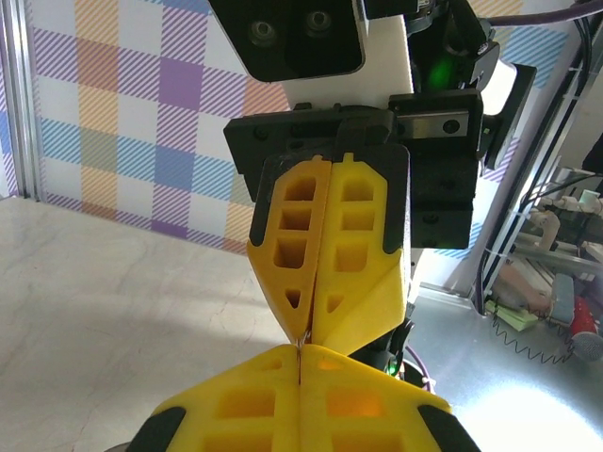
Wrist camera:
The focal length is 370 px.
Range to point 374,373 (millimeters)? Approx. 74 mm
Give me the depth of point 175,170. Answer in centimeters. Approx. 80.6 cm
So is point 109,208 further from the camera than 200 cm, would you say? No
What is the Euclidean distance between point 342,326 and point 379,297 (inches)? Approx. 0.5 in
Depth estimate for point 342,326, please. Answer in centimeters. Approx. 10.2 cm
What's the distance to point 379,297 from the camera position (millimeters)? Approx. 105 mm
